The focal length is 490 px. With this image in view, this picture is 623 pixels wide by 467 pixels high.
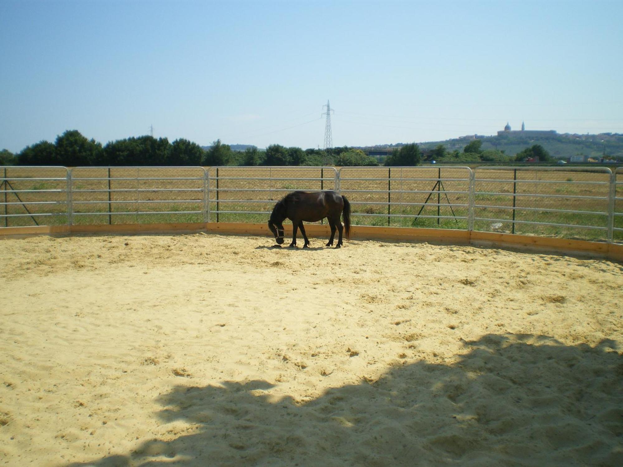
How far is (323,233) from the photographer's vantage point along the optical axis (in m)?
12.1

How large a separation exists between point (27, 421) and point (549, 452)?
342 centimetres

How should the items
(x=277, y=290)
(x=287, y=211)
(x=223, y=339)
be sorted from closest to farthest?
1. (x=223, y=339)
2. (x=277, y=290)
3. (x=287, y=211)

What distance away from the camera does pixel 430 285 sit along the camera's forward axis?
23.5ft

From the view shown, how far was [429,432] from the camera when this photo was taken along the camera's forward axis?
10.5ft

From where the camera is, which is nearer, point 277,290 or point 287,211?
point 277,290

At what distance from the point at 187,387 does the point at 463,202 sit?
18376mm

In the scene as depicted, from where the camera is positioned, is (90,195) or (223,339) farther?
(90,195)

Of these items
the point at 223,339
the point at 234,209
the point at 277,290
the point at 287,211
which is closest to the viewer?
the point at 223,339

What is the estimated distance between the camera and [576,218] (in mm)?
12000

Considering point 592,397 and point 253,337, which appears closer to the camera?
point 592,397

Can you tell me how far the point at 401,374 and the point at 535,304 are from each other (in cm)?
292

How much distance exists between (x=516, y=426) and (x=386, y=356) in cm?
143

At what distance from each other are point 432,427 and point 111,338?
3.33m

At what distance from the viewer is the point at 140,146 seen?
122 feet

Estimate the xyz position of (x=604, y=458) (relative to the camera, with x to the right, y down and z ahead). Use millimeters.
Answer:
(1719, 1324, 2867)

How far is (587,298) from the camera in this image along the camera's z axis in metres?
6.41

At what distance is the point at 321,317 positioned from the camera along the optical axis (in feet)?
18.6

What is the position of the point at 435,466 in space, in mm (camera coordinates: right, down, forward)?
(717, 1347, 2820)

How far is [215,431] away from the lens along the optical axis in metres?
3.19

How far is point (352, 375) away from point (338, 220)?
6.83 m

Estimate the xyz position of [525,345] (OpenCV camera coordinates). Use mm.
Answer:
(2082, 1089, 4758)

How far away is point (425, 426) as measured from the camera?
10.7 feet
